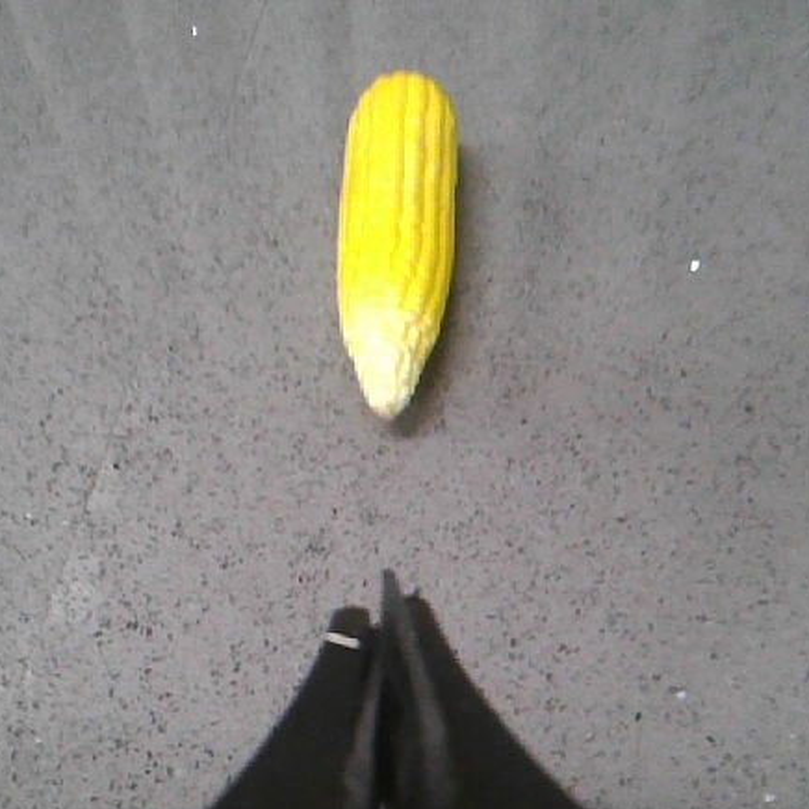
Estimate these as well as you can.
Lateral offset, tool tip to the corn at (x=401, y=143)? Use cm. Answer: Right 0.8 centimetres.
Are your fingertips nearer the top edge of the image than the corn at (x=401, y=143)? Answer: No.
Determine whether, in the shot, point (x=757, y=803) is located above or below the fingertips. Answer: Below.
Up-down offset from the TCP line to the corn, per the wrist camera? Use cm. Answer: Up 4.7 centimetres.
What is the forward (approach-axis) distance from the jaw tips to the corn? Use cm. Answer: 29.7 centimetres.
